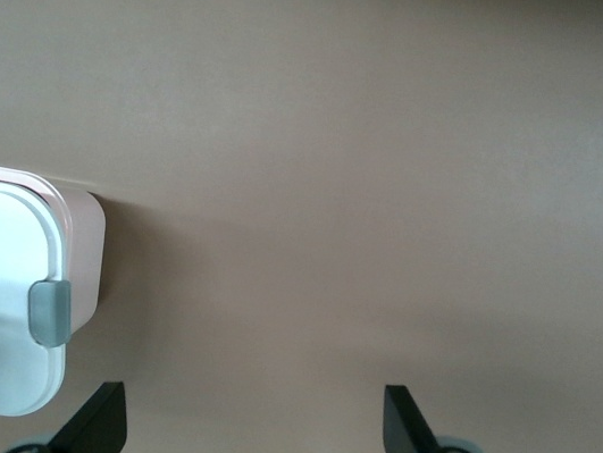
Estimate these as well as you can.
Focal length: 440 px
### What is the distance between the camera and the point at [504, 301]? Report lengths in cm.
58.3 cm

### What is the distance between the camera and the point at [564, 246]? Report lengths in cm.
57.3 cm

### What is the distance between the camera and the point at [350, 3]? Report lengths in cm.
55.5 cm

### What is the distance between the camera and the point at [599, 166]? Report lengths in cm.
56.2 cm

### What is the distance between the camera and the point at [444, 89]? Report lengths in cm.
56.0 cm

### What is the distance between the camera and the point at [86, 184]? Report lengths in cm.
59.0 cm

